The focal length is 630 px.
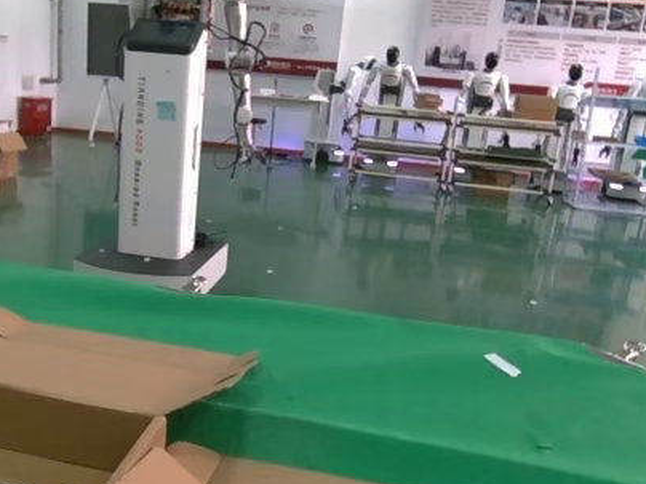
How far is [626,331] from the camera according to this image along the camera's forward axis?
123.86 inches

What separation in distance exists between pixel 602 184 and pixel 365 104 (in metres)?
2.34

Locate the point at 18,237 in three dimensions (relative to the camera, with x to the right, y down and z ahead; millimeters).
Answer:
(-1817, -30, 3568)

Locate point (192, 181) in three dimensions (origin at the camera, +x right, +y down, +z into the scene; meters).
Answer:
(-0.544, -0.252, 2.573)

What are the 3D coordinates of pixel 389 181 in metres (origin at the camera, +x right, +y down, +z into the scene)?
(0.625, -0.585, 6.175)

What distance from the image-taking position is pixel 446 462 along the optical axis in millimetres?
495

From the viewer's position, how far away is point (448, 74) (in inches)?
255.86

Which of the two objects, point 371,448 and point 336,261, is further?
point 336,261

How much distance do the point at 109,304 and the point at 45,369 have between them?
231 mm

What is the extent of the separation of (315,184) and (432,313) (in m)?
2.82

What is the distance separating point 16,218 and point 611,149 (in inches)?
203.05

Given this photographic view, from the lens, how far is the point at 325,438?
0.50 meters

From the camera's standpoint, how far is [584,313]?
10.918 feet

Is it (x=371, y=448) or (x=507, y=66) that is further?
(x=507, y=66)

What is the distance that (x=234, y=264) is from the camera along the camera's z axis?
3.47 m

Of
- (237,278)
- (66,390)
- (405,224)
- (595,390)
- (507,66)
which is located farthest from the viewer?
(507,66)

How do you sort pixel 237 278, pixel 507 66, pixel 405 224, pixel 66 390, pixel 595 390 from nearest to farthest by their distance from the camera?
pixel 66 390, pixel 595 390, pixel 237 278, pixel 405 224, pixel 507 66

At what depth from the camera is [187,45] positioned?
7.731ft

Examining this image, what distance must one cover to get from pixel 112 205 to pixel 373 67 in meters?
3.08

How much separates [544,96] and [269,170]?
269.2cm

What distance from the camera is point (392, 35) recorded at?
649.3cm

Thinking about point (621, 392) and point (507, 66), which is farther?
point (507, 66)

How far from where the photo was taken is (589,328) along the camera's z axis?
123.71 inches
